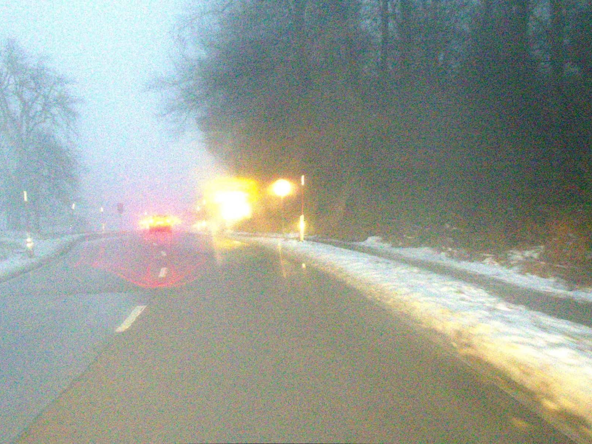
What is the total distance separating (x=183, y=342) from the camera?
563 inches

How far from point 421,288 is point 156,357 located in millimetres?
8931

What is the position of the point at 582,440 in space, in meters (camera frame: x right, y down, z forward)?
(1.87, 1.41, 8.30)

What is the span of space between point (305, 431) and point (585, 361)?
11.2 ft

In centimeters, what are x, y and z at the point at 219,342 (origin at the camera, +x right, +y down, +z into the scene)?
(-88, 137, 1451)

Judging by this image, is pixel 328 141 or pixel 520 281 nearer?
pixel 520 281

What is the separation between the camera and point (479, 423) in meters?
8.83

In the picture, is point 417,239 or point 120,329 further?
point 417,239

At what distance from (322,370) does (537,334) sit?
2854 millimetres

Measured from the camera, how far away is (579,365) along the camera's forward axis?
11.0 metres

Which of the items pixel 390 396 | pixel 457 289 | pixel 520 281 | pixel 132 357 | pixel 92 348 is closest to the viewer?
pixel 390 396

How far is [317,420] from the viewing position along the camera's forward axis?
362 inches

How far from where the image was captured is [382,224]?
45.9 m

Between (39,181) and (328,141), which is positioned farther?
(328,141)

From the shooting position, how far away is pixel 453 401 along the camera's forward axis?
9918 millimetres

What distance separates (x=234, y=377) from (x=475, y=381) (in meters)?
2.13

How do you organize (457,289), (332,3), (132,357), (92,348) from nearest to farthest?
(132,357), (92,348), (457,289), (332,3)

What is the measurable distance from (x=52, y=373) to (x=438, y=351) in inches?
155

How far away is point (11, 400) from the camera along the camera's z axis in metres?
10.1

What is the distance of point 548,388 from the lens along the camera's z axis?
397 inches

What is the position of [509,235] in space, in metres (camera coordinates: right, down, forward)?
(5.91, 0.37, 35.18)

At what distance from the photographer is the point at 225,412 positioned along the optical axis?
9474 mm

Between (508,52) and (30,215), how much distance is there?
16.4 m
